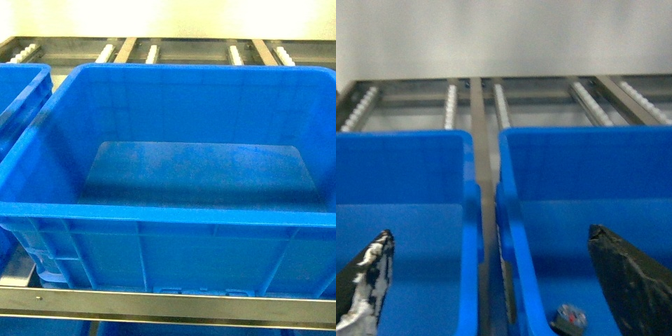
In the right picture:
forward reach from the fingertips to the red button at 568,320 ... 13.8 cm
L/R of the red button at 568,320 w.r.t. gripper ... right
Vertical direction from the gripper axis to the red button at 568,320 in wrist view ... down
